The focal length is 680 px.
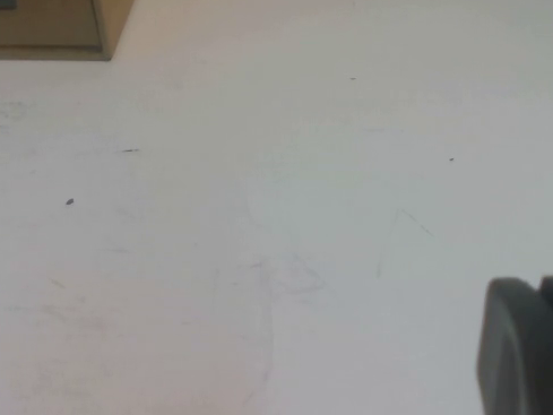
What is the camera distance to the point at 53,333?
0.904 feet

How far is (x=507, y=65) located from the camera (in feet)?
1.38

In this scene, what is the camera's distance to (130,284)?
293 mm

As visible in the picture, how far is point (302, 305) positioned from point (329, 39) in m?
0.23

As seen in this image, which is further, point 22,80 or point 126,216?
point 22,80

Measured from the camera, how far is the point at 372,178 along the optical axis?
34.3 centimetres

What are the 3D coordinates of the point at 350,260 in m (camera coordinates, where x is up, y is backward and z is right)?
(-0.023, -0.301, 0.032)

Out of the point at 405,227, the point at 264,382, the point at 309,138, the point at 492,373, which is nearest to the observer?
the point at 492,373

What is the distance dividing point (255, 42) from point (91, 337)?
246mm

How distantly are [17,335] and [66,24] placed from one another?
0.22m

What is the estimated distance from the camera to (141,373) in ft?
0.85

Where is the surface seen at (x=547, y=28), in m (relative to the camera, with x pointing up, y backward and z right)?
(0.119, -0.456, 0.180)

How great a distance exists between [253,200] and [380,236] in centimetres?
6.4

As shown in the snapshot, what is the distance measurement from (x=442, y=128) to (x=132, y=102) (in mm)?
177

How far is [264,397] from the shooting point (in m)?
0.25

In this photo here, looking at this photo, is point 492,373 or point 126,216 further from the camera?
point 126,216

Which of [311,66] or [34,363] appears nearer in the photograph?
[34,363]

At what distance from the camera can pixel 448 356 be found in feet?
0.86

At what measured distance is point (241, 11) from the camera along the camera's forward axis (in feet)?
1.58

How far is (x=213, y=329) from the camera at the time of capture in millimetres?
275

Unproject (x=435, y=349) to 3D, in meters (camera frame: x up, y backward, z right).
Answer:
(-0.055, -0.265, 0.061)

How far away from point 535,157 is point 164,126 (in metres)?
0.20

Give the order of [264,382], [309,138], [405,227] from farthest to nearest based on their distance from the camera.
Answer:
[309,138]
[405,227]
[264,382]
